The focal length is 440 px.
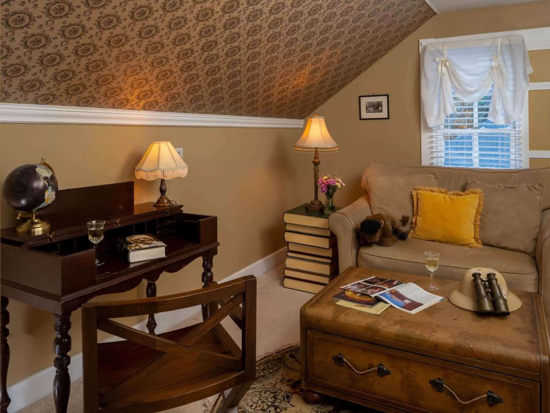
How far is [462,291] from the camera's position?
6.75ft

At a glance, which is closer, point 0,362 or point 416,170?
point 0,362

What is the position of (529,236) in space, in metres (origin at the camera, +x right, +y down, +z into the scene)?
(1.64, 0.20, 2.86)

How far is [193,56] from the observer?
7.55 feet

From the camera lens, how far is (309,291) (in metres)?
3.44

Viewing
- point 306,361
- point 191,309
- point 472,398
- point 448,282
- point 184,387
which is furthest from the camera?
point 191,309

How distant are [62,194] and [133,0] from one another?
0.91m

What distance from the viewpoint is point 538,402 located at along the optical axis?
158cm

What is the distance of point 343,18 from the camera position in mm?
2907

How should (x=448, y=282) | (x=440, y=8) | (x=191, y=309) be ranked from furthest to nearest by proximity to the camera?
1. (x=440, y=8)
2. (x=191, y=309)
3. (x=448, y=282)

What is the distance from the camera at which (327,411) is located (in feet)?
6.52

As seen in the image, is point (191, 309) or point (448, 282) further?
point (191, 309)

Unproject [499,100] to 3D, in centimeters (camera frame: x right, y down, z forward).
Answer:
(179, -85, 353)

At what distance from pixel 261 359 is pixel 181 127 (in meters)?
1.51

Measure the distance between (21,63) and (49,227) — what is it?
65cm

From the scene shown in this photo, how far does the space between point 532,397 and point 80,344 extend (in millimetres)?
2052

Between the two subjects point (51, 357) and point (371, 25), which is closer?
point (51, 357)

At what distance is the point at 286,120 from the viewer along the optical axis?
4054mm

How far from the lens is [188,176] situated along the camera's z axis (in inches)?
114

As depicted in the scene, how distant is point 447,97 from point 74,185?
3.02 m

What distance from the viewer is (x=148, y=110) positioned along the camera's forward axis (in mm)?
2510

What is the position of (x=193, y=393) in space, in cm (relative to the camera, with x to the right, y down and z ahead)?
(-25, 57, 132)

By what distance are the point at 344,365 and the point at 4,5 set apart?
186cm
